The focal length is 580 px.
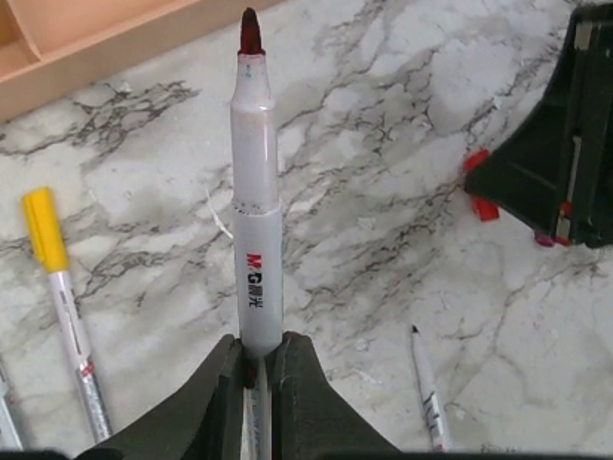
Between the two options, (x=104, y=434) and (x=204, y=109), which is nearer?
(x=104, y=434)

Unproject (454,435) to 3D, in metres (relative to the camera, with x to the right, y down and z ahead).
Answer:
(0.085, 0.118, 0.328)

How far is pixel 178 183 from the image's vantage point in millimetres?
303

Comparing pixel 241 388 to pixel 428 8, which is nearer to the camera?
pixel 241 388

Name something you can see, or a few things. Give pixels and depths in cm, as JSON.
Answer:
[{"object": "red cap", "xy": [486, 209], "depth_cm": 35.4}, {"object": "grey-white pen", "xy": [254, 209], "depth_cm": 11.0}]

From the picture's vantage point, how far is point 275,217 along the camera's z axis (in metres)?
0.113

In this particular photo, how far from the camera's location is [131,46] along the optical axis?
0.283 meters

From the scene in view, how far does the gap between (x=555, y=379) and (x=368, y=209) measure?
15.8 centimetres

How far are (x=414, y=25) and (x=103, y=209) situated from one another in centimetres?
21.5

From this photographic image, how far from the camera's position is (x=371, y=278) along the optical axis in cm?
32.7

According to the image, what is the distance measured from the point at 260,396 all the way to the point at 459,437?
0.231m

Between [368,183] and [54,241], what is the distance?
0.560 feet

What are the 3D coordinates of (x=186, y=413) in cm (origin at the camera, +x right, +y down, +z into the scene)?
(-1.9, 2.9, 9.1)

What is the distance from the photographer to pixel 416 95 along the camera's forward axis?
35.6cm

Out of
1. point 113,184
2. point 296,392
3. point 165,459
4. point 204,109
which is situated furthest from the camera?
point 204,109

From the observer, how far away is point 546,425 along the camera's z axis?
1.139 ft

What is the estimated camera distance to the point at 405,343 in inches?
12.90

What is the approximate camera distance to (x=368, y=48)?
0.351 metres
